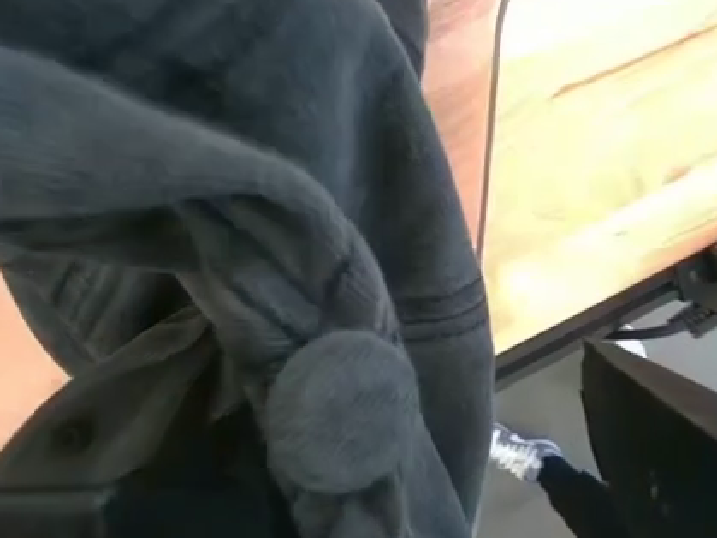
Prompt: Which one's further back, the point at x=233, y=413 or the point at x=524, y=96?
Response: The point at x=524, y=96.

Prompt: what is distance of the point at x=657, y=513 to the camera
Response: 7.6 centimeters.

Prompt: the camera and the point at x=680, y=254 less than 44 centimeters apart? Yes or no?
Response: Yes.

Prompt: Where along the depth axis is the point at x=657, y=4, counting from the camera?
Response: 26.6 centimeters.

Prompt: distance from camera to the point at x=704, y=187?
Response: 29.1 centimeters.

